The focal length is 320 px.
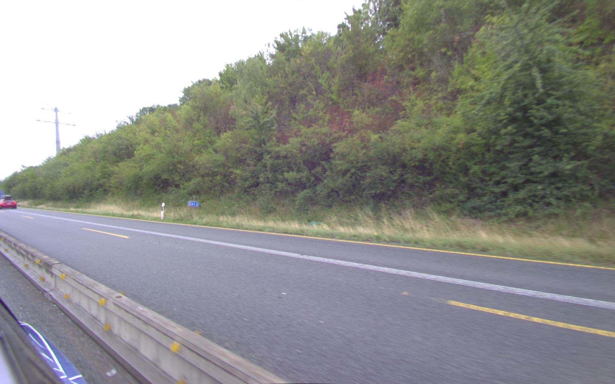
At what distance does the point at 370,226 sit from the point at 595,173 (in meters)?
6.70

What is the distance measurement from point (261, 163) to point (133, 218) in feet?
34.1

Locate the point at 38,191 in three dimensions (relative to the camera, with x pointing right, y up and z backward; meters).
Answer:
(-45.49, -0.10, -55.10)

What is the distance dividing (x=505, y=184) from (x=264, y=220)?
10.2m

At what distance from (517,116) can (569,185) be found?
8.02 ft

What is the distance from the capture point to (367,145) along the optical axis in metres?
14.5

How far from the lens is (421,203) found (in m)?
12.4

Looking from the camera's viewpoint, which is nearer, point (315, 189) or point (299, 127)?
point (315, 189)

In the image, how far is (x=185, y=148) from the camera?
90.3 feet

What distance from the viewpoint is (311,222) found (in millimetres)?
14479

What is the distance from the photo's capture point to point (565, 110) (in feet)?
28.9

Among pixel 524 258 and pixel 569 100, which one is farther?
pixel 569 100

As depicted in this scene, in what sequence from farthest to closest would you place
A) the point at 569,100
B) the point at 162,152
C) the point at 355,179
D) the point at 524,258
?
the point at 162,152 > the point at 355,179 > the point at 569,100 > the point at 524,258

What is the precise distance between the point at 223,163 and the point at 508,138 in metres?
16.2

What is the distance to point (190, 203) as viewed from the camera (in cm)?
2113

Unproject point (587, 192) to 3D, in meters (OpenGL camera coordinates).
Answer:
(8.13, -0.05, -9.11)

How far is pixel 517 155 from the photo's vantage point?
978 centimetres

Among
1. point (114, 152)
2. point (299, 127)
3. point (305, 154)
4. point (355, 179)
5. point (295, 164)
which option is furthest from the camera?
point (114, 152)

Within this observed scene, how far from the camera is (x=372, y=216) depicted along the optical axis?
1268 cm

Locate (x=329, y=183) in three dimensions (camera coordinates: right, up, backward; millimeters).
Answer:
(1230, 350, -14977)

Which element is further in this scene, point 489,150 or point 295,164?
point 295,164

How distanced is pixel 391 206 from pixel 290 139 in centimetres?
826

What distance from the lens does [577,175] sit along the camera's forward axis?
928 cm
